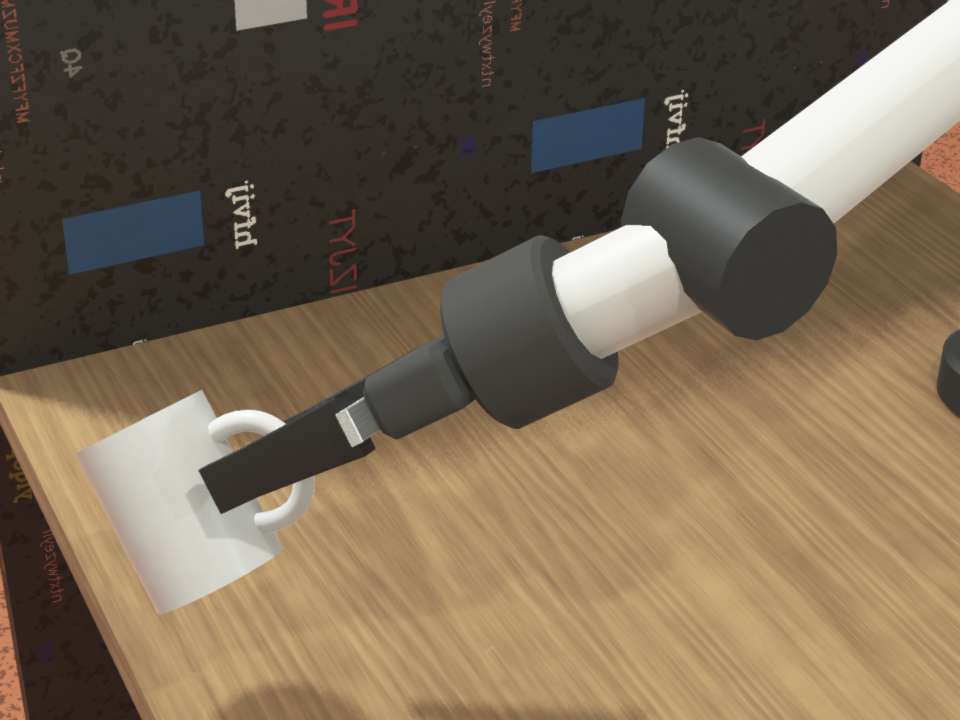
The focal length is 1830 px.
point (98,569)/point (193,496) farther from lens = point (98,569)
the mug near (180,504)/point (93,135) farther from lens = point (93,135)
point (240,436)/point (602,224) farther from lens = point (602,224)
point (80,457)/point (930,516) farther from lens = point (930,516)
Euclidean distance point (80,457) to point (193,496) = 0.06 m
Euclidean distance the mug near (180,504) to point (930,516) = 0.45 m
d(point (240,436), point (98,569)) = 0.14 m
